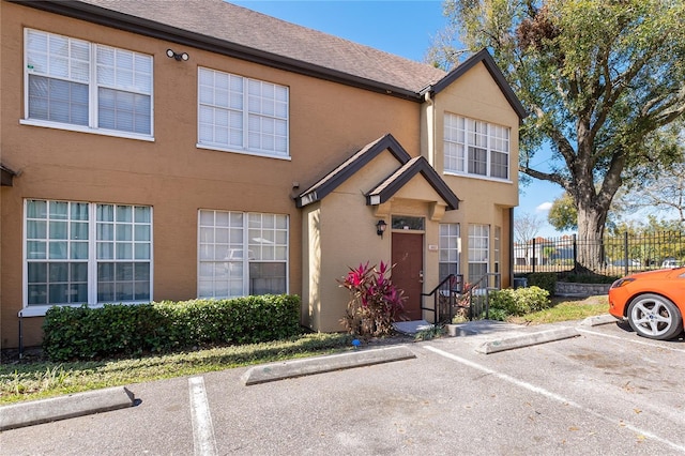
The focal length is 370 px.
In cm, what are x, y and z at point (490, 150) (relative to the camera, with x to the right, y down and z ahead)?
(493, -258, 1220)

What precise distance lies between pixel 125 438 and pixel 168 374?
1.89 meters

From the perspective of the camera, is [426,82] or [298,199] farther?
[426,82]

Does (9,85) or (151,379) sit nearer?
(151,379)

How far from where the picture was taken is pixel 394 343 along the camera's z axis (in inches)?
296

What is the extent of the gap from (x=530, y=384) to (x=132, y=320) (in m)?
6.56

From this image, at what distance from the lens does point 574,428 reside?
13.0ft

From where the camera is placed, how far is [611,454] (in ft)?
11.5

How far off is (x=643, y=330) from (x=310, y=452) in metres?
7.61

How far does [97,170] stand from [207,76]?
10.4ft

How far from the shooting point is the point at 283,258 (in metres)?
9.23

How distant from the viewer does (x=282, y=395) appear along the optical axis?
4.80 meters

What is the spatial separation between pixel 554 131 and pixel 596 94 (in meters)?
2.08

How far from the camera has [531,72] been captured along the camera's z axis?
16.1 m

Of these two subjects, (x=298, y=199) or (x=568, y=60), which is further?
(x=568, y=60)

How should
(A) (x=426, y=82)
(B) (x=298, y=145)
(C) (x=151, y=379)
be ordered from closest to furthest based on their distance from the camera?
(C) (x=151, y=379) < (B) (x=298, y=145) < (A) (x=426, y=82)

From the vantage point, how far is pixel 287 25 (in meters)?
11.6

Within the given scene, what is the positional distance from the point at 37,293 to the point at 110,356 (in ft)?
6.66

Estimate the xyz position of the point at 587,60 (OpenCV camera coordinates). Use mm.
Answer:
(8969, -6143, 13469)

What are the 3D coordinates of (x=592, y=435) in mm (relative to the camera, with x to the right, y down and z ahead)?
(2613, 2165, 3840)

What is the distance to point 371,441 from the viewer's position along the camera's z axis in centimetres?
371

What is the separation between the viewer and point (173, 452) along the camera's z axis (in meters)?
3.51

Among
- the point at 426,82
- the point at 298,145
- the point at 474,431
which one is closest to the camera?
the point at 474,431
